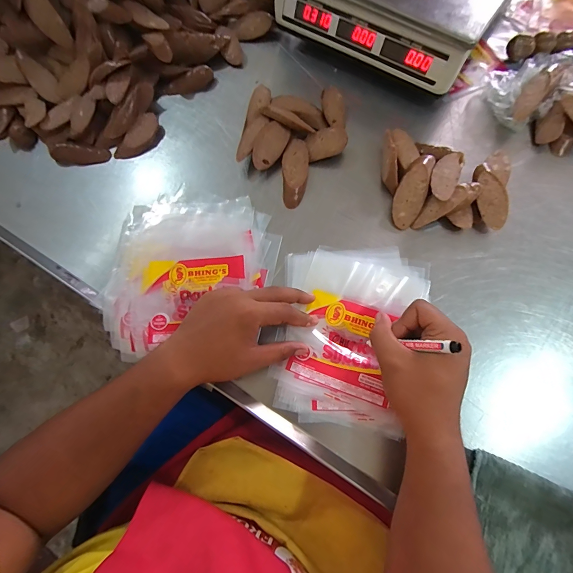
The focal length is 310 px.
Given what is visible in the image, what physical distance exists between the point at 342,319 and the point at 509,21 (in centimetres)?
61.9

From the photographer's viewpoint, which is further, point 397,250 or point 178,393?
point 397,250

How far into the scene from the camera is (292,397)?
378mm

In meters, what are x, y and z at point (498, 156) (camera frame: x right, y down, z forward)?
(0.305, -0.187, 0.452)

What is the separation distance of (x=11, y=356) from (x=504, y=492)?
155.5 cm

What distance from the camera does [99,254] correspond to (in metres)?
0.504

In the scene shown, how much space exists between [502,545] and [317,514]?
0.204m

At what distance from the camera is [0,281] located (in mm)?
1306

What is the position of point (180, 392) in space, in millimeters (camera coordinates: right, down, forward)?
(-118, 119, 352)

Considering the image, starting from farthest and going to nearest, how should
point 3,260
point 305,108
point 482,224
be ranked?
point 3,260 > point 305,108 > point 482,224

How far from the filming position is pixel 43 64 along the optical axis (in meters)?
0.506

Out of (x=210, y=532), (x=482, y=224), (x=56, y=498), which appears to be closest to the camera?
(x=210, y=532)

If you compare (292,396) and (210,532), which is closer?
(210,532)

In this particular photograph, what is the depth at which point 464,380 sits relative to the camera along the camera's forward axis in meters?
0.308

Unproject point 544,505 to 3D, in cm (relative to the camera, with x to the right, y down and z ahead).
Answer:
(26.9, 22.8, 32.7)

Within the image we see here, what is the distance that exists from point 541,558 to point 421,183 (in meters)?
0.438

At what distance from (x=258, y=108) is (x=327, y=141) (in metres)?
0.122

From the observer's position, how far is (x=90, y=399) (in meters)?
0.344

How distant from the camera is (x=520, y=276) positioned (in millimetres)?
411

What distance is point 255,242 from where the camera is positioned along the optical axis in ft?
1.437

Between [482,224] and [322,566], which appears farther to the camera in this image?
[482,224]

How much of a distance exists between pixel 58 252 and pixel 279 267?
35.3 centimetres

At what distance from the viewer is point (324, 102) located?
0.490 m
